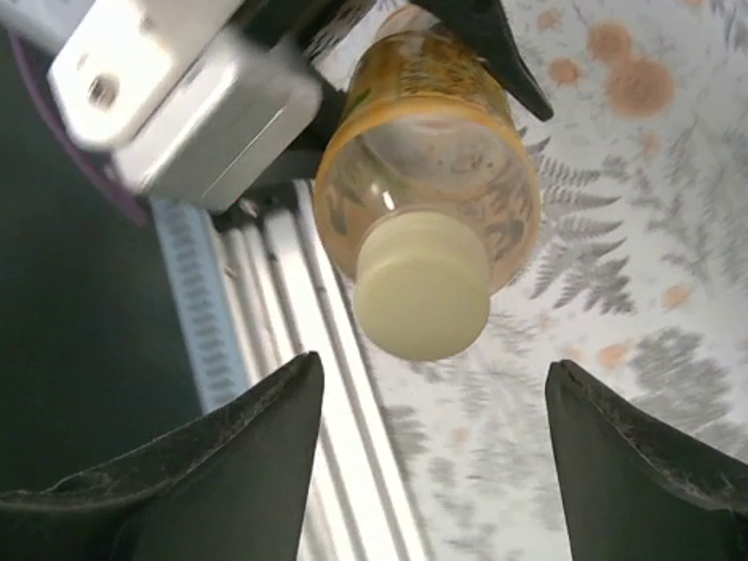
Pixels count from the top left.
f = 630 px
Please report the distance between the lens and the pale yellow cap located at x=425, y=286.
Approx. 139 mm.
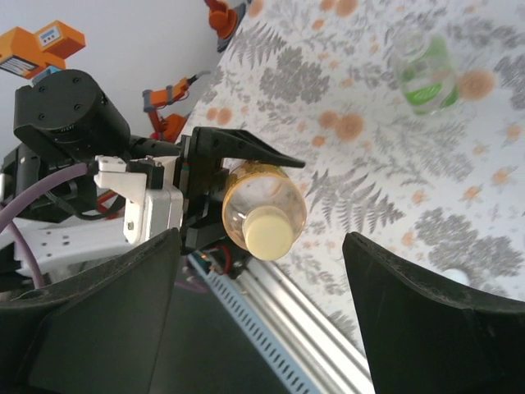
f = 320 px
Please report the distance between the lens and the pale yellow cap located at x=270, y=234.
Approx. 194 mm.
